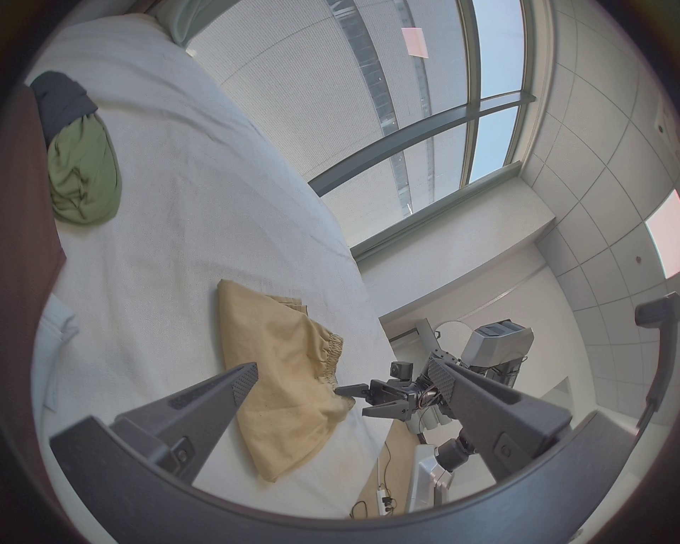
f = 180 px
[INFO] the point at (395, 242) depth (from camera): 2.10 meters
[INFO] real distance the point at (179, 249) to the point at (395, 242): 2.13 meters
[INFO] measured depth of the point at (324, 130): 1.06 meters
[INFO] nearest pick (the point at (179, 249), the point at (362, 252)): the point at (179, 249)
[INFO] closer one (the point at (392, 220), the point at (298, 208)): the point at (298, 208)
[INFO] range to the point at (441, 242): 1.95 meters
